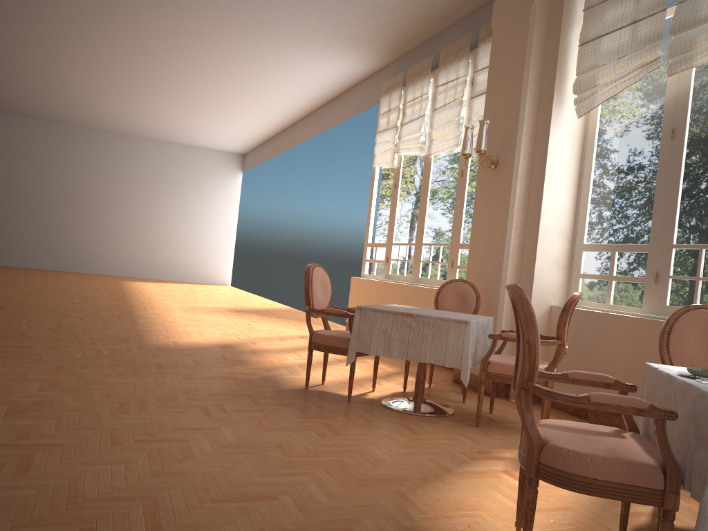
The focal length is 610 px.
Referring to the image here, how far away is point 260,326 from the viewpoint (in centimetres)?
836

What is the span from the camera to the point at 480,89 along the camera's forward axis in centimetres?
642

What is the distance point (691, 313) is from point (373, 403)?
2147 millimetres

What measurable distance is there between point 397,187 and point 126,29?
4579 mm

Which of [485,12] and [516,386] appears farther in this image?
[485,12]

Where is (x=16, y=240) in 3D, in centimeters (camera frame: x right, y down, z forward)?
(-900, -85, 1637)

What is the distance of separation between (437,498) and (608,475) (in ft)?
2.91

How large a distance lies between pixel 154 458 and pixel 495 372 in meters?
2.14

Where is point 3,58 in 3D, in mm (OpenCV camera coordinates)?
(-6280, -3847, 10995)

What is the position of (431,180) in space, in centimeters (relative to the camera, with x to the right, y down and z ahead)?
(92, -111, 735)

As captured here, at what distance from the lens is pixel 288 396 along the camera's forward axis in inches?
166

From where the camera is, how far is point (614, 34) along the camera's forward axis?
4529 millimetres

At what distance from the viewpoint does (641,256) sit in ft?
14.3

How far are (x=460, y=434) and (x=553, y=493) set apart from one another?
925mm

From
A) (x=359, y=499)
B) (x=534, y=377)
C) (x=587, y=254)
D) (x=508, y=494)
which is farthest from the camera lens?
(x=587, y=254)

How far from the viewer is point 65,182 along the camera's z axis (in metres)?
16.7

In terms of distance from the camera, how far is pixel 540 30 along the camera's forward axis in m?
5.01

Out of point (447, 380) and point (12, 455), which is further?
point (447, 380)

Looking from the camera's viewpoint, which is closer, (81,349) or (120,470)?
(120,470)

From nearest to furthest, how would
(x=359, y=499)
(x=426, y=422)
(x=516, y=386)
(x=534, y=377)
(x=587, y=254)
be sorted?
1. (x=534, y=377)
2. (x=516, y=386)
3. (x=359, y=499)
4. (x=426, y=422)
5. (x=587, y=254)

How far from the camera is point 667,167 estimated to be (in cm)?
422

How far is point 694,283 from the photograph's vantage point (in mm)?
3954

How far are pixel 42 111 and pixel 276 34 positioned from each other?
31.9 feet
